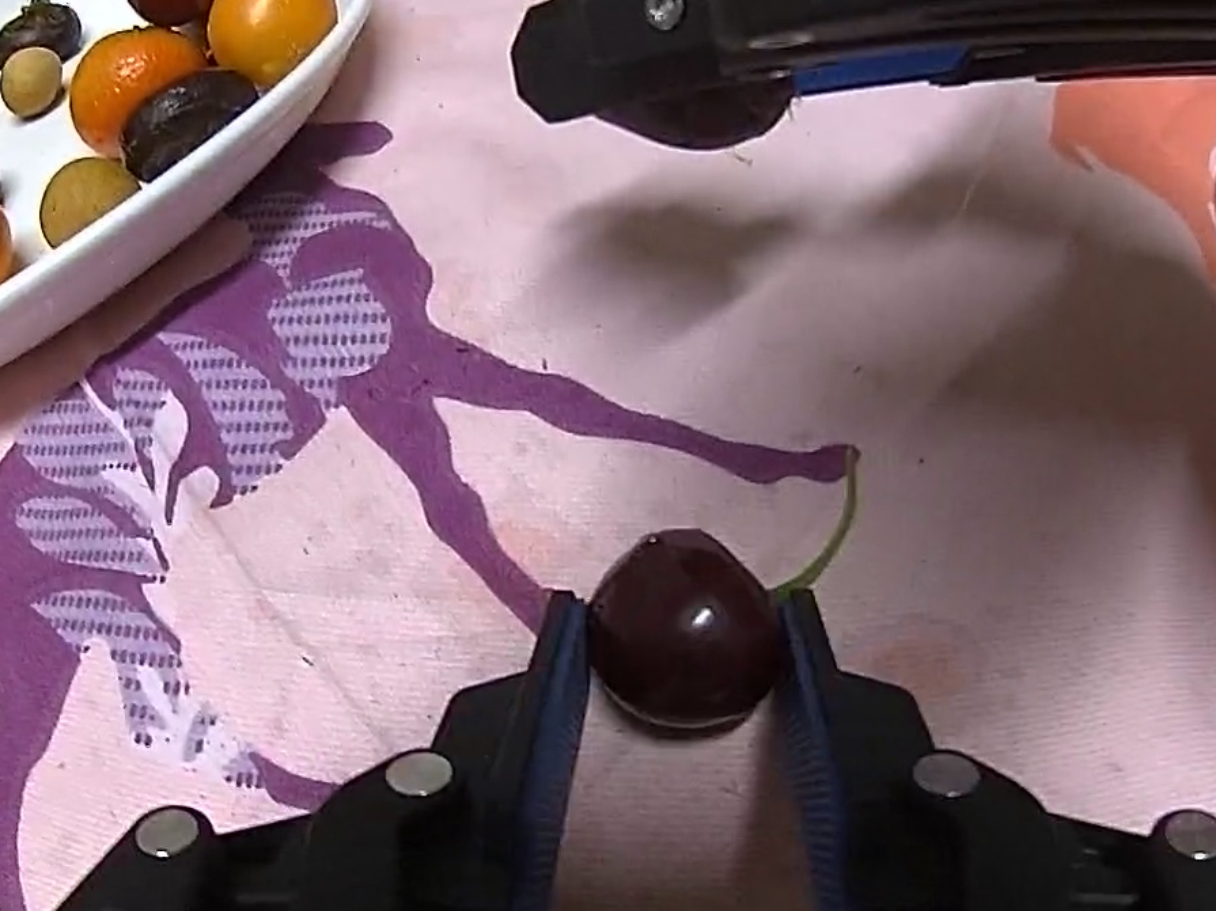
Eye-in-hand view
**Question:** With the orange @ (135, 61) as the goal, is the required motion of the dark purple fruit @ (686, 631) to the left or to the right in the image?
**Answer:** Left.

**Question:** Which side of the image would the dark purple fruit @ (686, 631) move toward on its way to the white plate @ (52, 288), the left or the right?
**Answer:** Left.

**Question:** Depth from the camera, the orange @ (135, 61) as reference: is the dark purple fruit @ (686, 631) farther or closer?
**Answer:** Closer.

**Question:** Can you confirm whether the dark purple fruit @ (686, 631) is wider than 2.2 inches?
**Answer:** No.

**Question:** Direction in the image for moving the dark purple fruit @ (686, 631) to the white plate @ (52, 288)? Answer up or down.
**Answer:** Up.

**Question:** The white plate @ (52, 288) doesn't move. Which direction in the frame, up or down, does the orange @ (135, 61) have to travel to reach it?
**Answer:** Down.

